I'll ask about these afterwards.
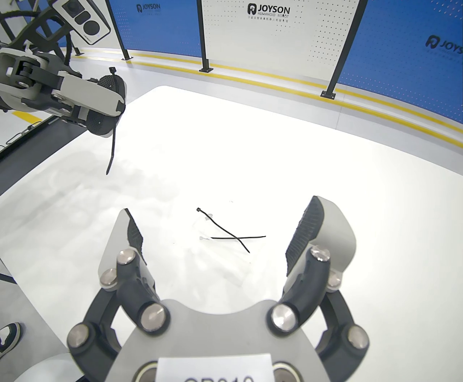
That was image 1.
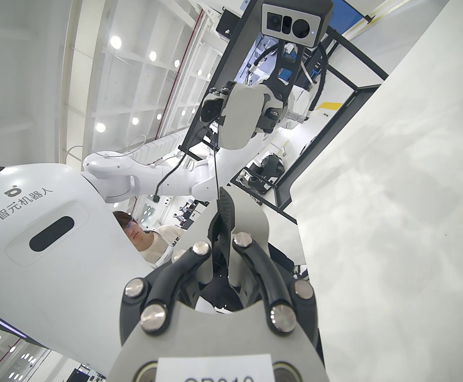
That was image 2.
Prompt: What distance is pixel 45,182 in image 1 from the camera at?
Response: It's 33.3 cm away.

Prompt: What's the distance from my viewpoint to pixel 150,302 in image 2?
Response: It's roughly 6.1 cm from the lens.

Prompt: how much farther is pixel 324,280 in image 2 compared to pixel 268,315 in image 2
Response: I'd say 21.2 cm.

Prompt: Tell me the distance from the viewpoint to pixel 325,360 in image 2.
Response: It's 20.2 cm away.

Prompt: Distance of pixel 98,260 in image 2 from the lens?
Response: 30.5 cm or so.

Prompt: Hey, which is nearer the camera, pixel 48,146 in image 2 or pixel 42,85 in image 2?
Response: It's pixel 42,85 in image 2.

